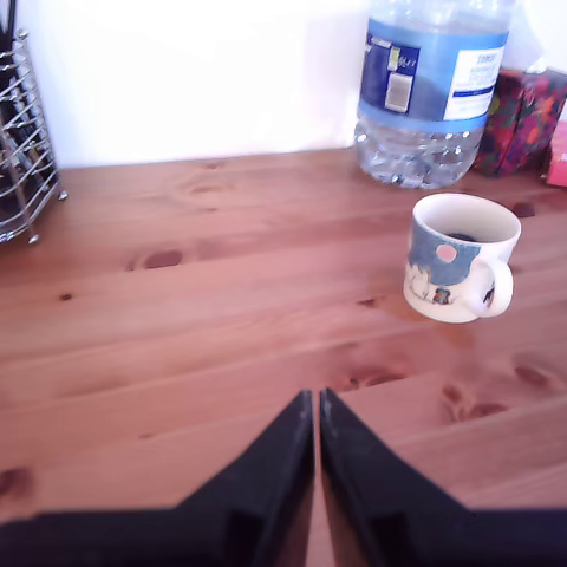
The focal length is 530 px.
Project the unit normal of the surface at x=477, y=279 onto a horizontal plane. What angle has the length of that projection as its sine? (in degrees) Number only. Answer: 87
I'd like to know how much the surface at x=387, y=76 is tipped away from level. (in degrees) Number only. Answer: 89
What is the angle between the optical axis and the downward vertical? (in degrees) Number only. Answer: 54
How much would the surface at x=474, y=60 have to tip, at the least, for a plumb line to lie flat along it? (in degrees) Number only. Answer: 0
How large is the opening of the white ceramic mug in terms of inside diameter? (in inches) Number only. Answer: 3
